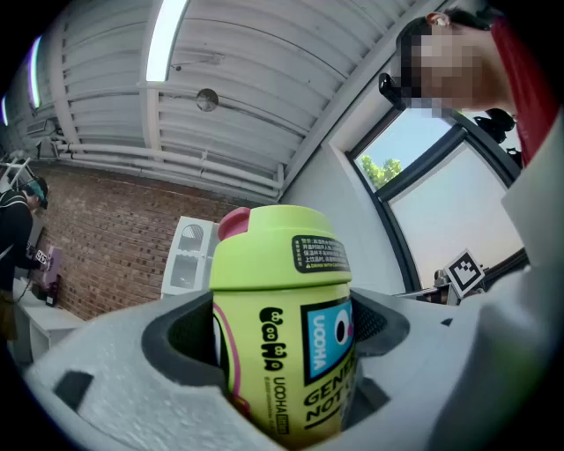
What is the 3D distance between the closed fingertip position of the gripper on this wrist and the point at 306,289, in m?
0.037

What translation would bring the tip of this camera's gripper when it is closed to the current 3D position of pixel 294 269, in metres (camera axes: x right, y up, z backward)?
(-0.001, 0.026, 0.033)

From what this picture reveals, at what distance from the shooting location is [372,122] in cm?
108.2

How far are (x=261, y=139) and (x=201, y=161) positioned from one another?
785 mm

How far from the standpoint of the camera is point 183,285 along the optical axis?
803 mm

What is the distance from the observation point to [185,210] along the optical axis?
1391 mm

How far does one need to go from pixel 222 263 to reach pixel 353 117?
1665mm

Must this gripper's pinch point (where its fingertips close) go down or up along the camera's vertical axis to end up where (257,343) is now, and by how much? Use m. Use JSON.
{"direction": "down", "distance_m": 0.017}

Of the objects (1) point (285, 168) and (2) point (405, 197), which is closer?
(2) point (405, 197)

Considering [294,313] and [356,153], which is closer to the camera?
[294,313]

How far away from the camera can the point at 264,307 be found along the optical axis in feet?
0.230

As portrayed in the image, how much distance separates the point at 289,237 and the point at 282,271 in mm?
22

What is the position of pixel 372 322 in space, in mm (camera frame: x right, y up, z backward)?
(63, -70, -70)

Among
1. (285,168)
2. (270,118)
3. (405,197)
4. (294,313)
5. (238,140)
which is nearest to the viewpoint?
(294,313)

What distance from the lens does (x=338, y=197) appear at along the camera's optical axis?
1061 mm

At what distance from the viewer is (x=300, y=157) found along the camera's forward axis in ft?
5.108

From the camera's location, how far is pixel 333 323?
71 millimetres

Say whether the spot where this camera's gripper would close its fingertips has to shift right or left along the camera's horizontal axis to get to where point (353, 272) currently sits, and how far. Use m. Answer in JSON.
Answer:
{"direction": "right", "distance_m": 0.472}

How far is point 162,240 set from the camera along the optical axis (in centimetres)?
111.4

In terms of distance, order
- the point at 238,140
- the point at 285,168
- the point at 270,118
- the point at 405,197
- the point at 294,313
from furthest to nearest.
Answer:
the point at 285,168
the point at 238,140
the point at 270,118
the point at 405,197
the point at 294,313

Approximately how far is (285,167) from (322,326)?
2037 millimetres

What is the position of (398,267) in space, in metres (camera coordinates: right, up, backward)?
(0.793, -0.297, -0.712)

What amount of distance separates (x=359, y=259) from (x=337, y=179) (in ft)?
2.320

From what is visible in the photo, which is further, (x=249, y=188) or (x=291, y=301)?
(x=249, y=188)

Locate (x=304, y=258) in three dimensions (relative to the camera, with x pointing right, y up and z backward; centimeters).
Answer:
(1.4, -2.2, -8.2)

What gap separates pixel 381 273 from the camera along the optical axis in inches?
24.57

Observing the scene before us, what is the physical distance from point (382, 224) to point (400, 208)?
0.763 ft
